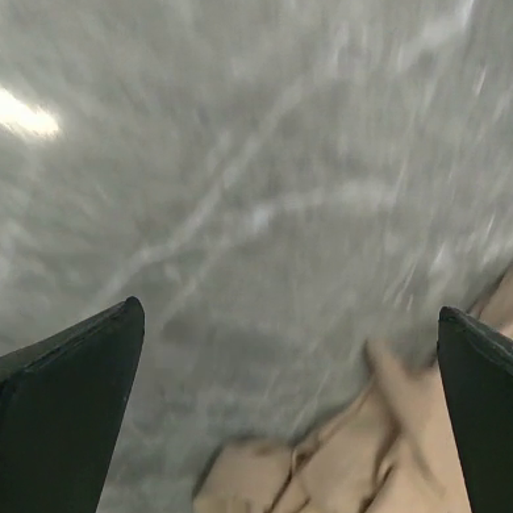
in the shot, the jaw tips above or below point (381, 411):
above
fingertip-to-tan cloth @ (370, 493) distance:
6.6 in
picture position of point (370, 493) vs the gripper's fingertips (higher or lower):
lower
